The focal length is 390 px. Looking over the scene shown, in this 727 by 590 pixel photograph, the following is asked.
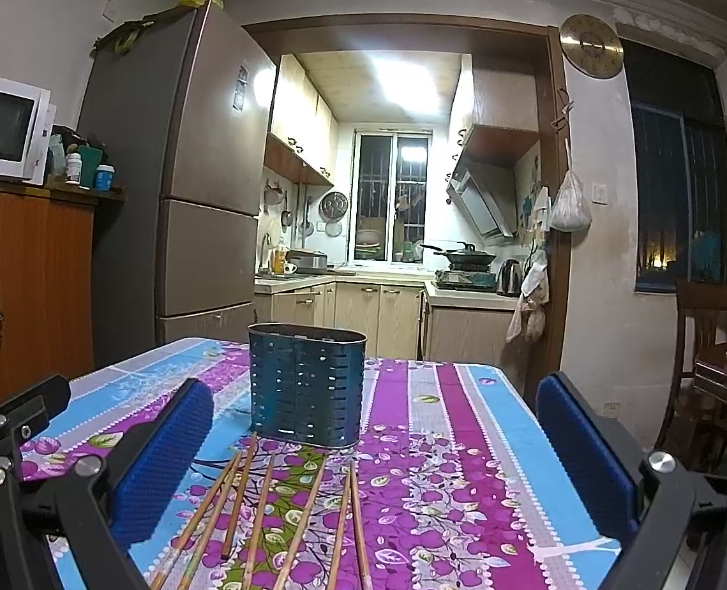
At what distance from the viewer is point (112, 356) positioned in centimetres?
110.3

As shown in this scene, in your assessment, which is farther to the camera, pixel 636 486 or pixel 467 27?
pixel 467 27

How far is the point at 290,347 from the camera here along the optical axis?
0.453 m

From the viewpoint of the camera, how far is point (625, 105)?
4.538ft

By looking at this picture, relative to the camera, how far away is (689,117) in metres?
1.407

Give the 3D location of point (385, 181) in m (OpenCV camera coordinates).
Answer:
(0.224, -1.150, 3.858)

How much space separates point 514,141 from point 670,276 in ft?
3.658

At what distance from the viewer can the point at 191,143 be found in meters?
1.057

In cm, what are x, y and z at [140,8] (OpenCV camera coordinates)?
(-106.9, -131.9, 124.1)

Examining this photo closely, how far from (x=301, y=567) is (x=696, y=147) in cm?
239.4

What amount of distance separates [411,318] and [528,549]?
3.072 m

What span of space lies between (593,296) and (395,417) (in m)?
1.322

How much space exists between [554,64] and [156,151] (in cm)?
168.4

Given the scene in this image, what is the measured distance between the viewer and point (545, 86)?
154.7 cm

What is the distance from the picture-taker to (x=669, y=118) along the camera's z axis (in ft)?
4.675

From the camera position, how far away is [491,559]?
0.259 m

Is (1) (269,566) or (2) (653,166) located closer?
(1) (269,566)

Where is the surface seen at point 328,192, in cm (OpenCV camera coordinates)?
(-35.0, -101.1, 377.1)

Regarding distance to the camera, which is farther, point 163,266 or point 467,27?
point 467,27

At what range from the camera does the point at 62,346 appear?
2.891 feet

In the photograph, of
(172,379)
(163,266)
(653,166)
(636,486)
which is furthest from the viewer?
(653,166)

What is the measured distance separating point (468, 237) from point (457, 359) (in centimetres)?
188.8

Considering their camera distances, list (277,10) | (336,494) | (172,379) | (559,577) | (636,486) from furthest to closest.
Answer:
(277,10) → (172,379) → (336,494) → (559,577) → (636,486)
